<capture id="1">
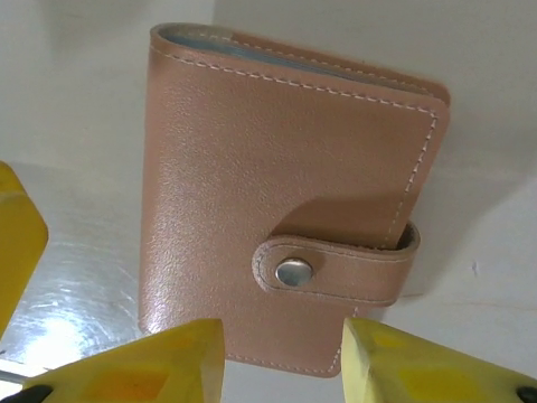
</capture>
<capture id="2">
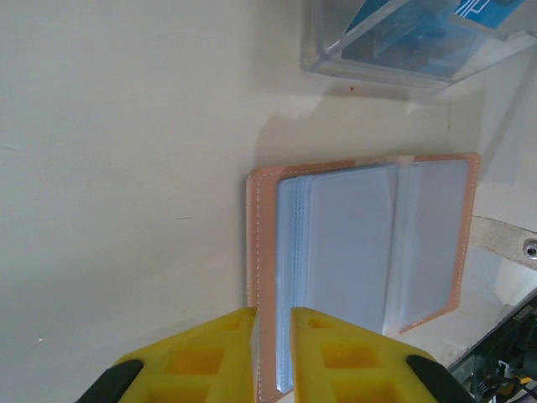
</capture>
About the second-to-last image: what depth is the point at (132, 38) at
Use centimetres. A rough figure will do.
12 cm
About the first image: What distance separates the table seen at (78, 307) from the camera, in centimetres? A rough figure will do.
19 cm
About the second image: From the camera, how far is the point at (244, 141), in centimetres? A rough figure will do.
12 cm
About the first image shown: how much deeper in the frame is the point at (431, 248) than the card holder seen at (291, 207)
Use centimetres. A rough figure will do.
2 cm
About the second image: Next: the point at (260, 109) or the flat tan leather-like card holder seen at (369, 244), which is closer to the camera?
the point at (260, 109)
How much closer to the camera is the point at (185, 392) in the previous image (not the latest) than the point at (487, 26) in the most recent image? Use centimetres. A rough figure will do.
8 cm
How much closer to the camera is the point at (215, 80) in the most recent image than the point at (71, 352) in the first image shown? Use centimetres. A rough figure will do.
10 cm
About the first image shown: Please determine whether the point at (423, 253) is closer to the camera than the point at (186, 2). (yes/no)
no
